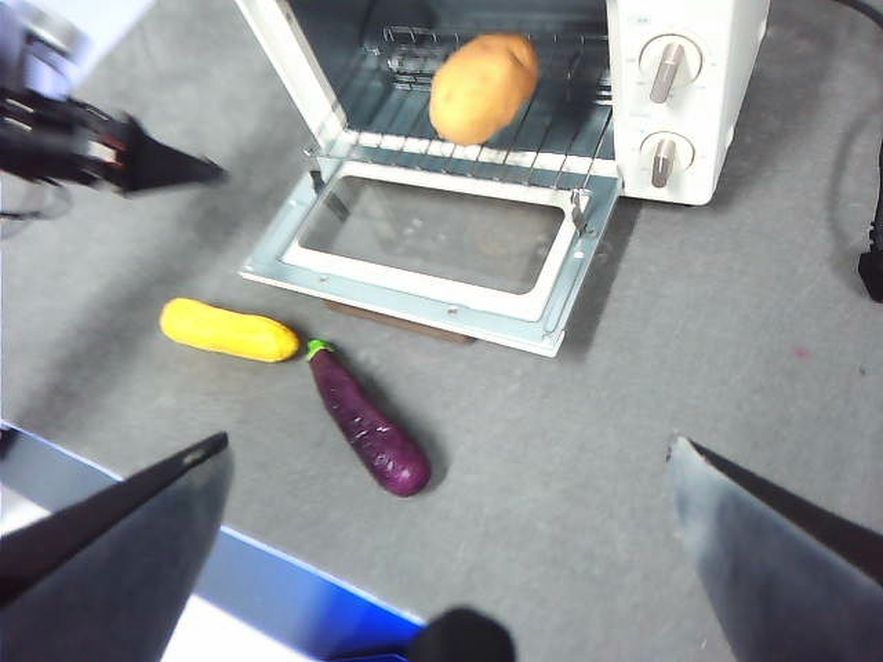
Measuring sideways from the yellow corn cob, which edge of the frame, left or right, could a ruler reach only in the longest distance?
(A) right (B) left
A
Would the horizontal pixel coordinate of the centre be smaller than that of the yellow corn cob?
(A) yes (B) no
B
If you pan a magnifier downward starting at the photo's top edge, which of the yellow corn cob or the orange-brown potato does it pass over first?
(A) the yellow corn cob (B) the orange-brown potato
B
